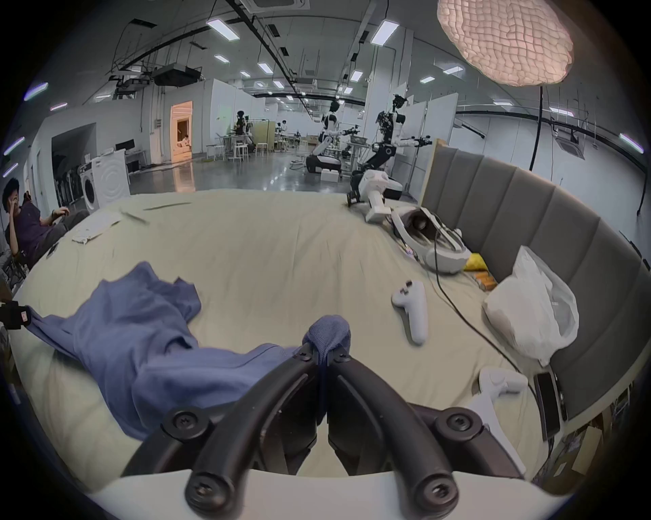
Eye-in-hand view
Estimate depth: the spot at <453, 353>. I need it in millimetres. Approximately 266 mm.
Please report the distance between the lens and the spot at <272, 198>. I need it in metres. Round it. It's roughly 0.75 m from the lens.
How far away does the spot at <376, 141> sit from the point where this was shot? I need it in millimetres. It's about 2297 mm away.
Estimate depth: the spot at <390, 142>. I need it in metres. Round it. Maybe 2.04 m.
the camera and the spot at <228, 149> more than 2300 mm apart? Yes
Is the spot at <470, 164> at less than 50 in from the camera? Yes
